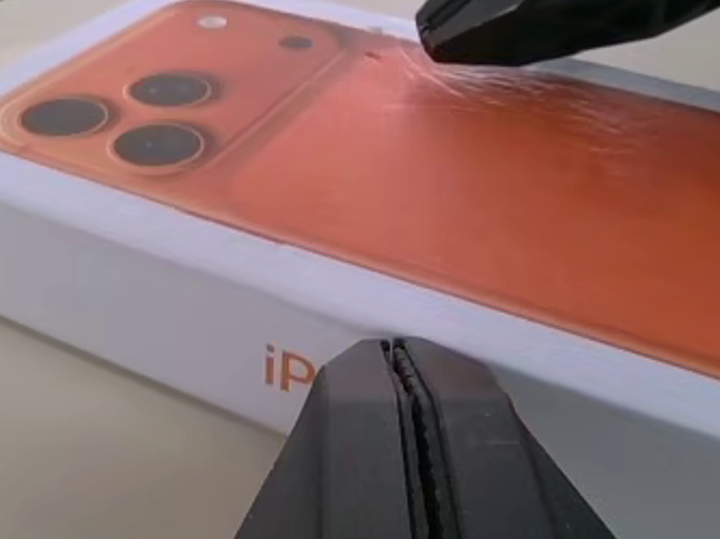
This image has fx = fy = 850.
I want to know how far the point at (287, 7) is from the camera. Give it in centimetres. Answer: 18.9 centimetres
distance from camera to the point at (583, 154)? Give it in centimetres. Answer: 14.3 centimetres
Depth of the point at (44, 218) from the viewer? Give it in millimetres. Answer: 129 millimetres
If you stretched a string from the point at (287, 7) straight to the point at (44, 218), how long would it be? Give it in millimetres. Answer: 85 millimetres
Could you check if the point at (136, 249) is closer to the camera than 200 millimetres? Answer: Yes
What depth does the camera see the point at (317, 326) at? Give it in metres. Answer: 0.112 metres
